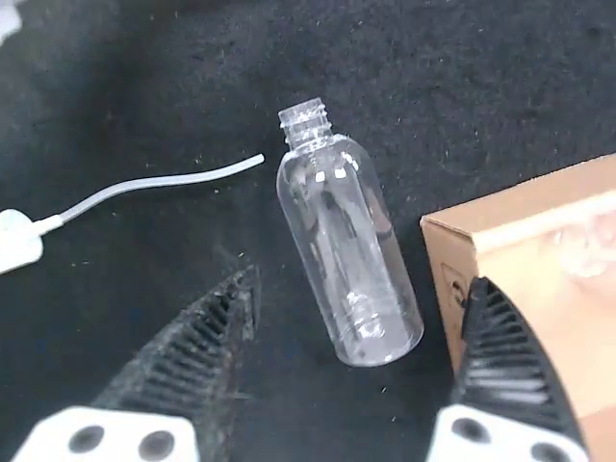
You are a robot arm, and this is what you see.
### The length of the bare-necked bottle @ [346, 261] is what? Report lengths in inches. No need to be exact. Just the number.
5

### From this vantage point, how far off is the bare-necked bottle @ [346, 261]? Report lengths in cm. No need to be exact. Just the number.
19

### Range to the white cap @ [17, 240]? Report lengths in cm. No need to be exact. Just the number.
19

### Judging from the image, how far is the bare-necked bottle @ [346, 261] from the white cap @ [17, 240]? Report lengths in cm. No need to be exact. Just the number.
14

